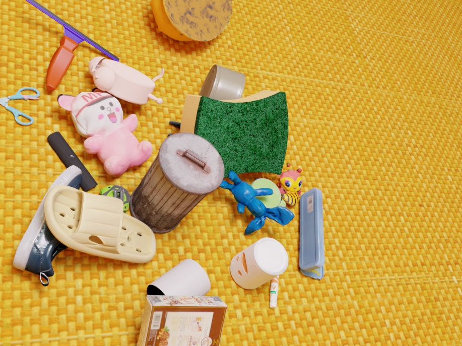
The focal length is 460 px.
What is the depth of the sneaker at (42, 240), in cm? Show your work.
Edge pixels: (78, 168), (30, 271)
Real span parallel to the image plane ≈ 21.3 cm
Span in pixels = √((78 − 30)² + (271 − 168)²) = 114 px
Distance = focal length × real span ÷ span in pixels = 460 × 21.3 ÷ 114 = 85.9 cm
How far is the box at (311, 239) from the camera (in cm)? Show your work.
Edge pixels: (313, 188), (312, 278)
Real span parallel to the image plane ≈ 21.3 cm
Span in pixels = √((313 − 312)² + (278 − 188)²) = 90 px
Distance = focal length × real span ÷ span in pixels = 460 × 21.3 ÷ 90 = 108.9 cm
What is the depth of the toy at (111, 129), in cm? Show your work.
Edge pixels: (80, 92), (126, 171)
Real span parallel to the image plane ≈ 19.6 cm
Span in pixels = √((126 − 80)² + (171 − 92)²) = 91 px
Distance = focal length × real span ÷ span in pixels = 460 × 19.6 ÷ 91 = 99.1 cm
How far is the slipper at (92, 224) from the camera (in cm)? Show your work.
Edge pixels: (43, 213), (156, 241)
Real span parallel to the image plane ≈ 21.3 cm
Span in pixels = √((156 − 43)² + (241 − 213)²) = 116 px
Distance = focal length × real span ÷ span in pixels = 460 × 21.3 ÷ 116 = 84.5 cm
